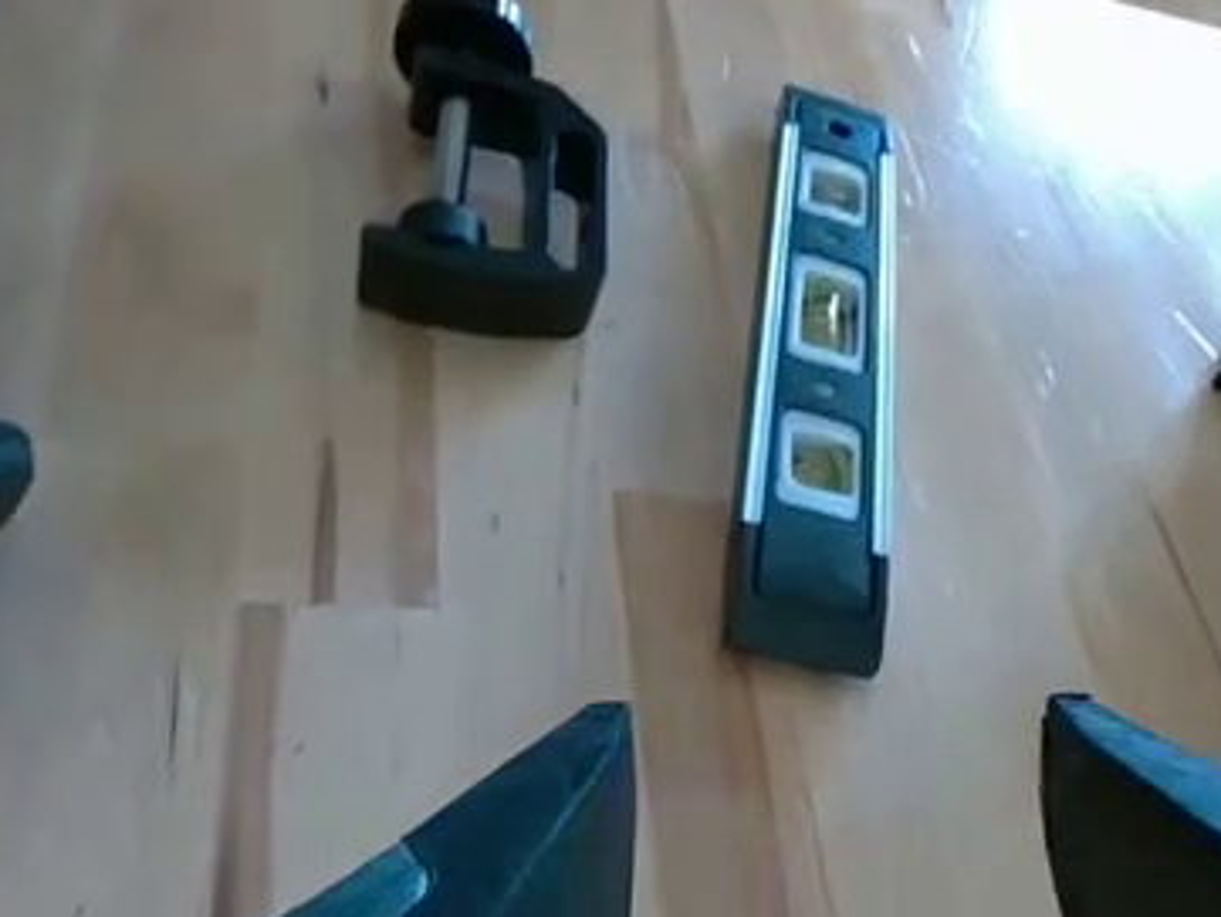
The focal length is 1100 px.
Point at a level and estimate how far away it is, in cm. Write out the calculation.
Pixel: (810, 387)
Edges: (748, 374), (893, 387)
Size in the image = √((893 − 748)² + (387 − 374)²) = 146 px
True size ≈ 4.3 cm
Distance from the camera = focal length × true size / size in the image = 1100 × 4.3 / 146 = 32.4 cm
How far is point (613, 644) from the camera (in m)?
0.26
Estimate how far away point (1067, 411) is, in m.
0.36
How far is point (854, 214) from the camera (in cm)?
35.2
